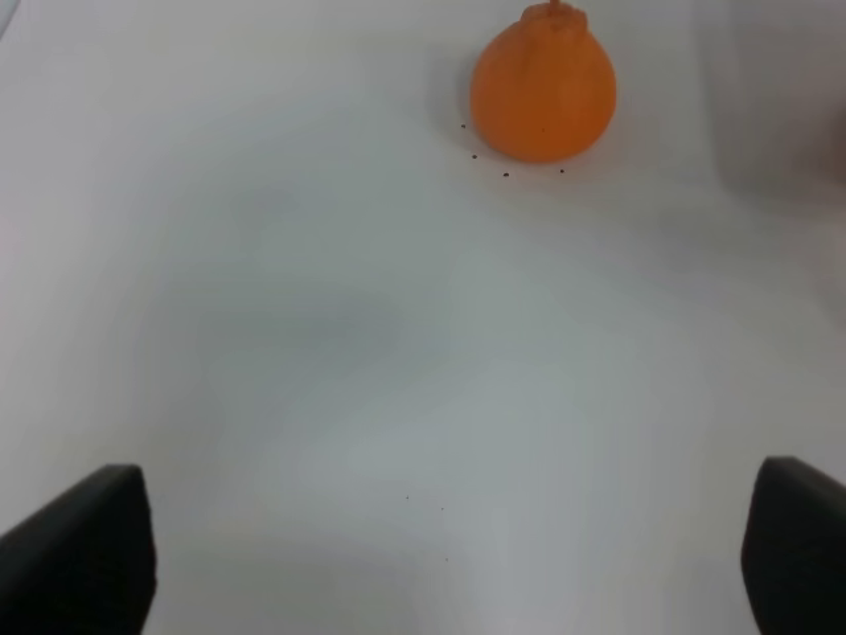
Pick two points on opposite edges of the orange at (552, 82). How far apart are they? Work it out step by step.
Real span ≈ 8.1 cm
Edges: (489, 146), (595, 40)
Span in pixels = √((595 − 489)² + (146 − 40)²) = 150 px
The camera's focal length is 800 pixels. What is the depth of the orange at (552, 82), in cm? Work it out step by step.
Depth = focal length × real span / span in pixels = 800 × 8.1 / 150 = 43.2 cm
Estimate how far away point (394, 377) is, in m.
0.38
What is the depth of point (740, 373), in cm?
37.6
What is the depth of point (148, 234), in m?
0.45
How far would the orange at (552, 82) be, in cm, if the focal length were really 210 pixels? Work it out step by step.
Depth = focal length × real span / span in pixels = 210 × 8.1 / 150 = 11.3 cm
